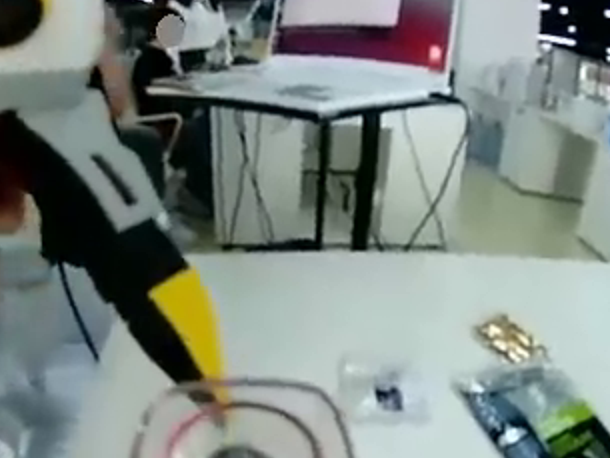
The point at (409, 241) is at a depth of 222.4 cm.
Looking through the camera, the point at (591, 323) is about 39.9 cm away.
Relative to the camera, the point at (449, 437) sits at a depth of 25.5 cm.
Of the two, the point at (233, 299) and the point at (13, 53), the one nearest the camera is the point at (13, 53).
